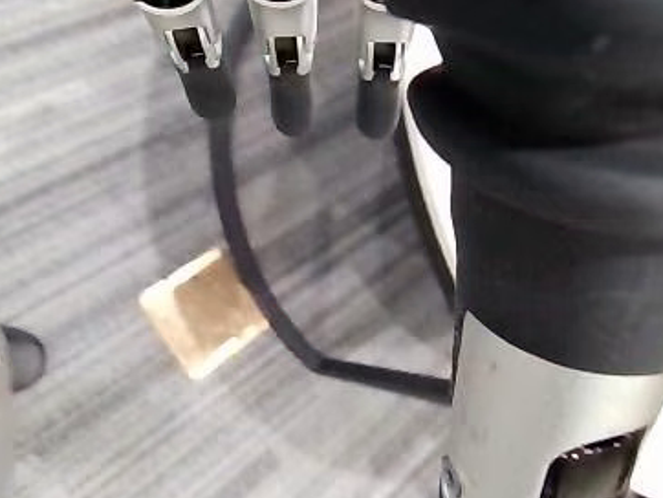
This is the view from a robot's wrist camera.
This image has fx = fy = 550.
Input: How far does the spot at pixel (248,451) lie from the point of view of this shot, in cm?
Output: That's 62.4 cm.
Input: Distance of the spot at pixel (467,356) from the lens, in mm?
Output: About 92 mm from the camera.
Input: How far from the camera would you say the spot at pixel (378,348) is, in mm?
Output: 709 mm, roughly.
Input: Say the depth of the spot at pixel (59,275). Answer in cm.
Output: I'd say 57.1 cm.
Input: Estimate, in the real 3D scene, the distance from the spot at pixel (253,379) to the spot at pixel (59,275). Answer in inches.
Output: Straight line: 9.2 in.
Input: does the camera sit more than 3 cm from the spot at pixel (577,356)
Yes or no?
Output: Yes.
